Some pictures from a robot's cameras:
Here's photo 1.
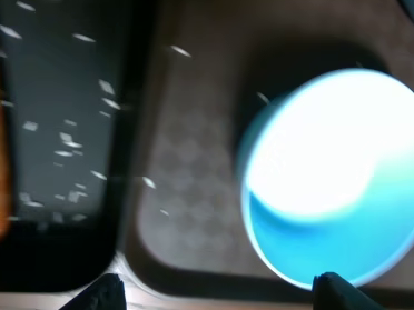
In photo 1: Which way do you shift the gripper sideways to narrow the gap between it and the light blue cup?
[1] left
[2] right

2

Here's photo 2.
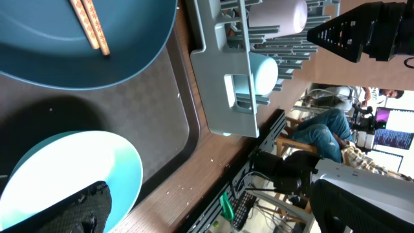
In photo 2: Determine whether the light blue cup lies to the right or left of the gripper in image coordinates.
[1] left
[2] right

1

